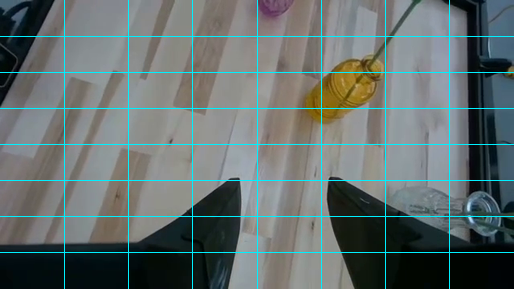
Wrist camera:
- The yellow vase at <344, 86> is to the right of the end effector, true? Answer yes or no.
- Yes
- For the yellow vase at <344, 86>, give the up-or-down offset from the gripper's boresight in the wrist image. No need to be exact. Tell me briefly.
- Roughly 1 centimeter up.
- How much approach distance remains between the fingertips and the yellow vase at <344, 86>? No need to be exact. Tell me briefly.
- 24 centimeters forward.
